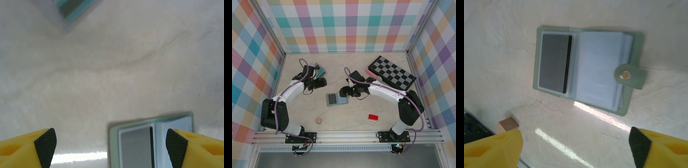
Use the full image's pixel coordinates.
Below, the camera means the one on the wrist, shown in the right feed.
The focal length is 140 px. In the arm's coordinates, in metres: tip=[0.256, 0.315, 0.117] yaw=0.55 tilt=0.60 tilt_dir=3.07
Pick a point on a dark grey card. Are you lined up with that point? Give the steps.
Dark grey card: at (554, 63)
Where the gripper would land if lowered straight down: (612, 103)
Offset right in the picture ≈ -0.088 m
Offset up in the picture ≈ 0.054 m
Picture right, in the arm's axes = (cos(yaw), sin(yaw)) = (cos(0.55), sin(0.55)) = (0.853, 0.523)
Picture up, in the arm's axes = (-sin(yaw), cos(yaw)) = (-0.523, 0.853)
Move = offset right · picture right + offset up · picture up = -0.088 · (0.853, 0.523) + 0.054 · (-0.523, 0.853) = (-0.103, 0.000) m
Goal = tip + move = (0.256, 0.315) + (-0.103, 0.000) = (0.153, 0.315) m
Distance to move = √((-0.103)² + 0.000²) = 0.103 m
Lined up (within 0.02 m)? 0.103 ≥ 0.02, so no
